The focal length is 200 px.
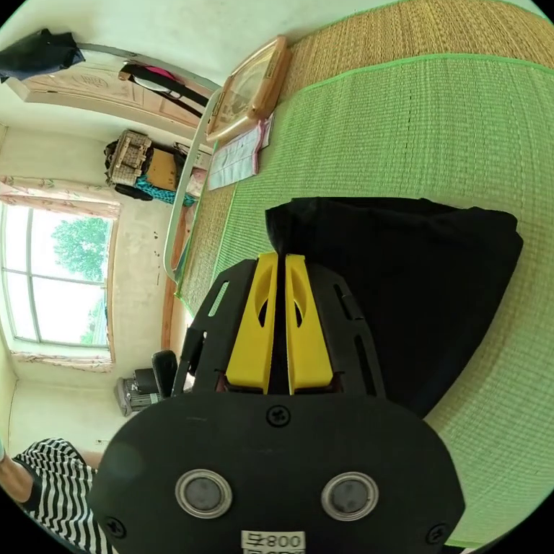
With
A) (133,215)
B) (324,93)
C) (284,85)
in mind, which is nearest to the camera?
(324,93)

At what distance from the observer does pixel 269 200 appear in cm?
42.2

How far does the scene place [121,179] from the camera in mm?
1525

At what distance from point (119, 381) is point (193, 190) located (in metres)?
3.432

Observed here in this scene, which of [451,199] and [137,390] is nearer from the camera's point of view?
[451,199]

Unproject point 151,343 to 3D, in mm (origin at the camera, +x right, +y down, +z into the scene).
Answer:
(-2115, 1146, 2981)

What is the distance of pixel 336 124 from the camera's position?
0.949 feet

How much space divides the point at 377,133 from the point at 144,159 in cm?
215.5

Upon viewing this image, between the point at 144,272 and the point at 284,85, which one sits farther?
the point at 144,272

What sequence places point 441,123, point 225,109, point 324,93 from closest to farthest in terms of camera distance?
point 441,123, point 324,93, point 225,109

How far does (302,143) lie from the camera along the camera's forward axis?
35.2 centimetres

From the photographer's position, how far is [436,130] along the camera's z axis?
0.168m

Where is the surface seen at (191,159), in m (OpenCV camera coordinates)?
(-0.366, -0.487, 0.721)

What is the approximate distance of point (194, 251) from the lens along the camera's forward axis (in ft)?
2.446

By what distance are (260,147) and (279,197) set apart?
0.605 ft

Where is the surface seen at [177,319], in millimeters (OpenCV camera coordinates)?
(-1551, 684, 2913)

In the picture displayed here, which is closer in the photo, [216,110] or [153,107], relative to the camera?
[216,110]

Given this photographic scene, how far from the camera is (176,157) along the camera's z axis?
69.75 inches

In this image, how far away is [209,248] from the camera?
641 mm

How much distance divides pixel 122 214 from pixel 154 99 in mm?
1712

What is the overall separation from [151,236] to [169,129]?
1.558 m

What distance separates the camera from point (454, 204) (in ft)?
0.547

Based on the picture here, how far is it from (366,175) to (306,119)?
0.711ft
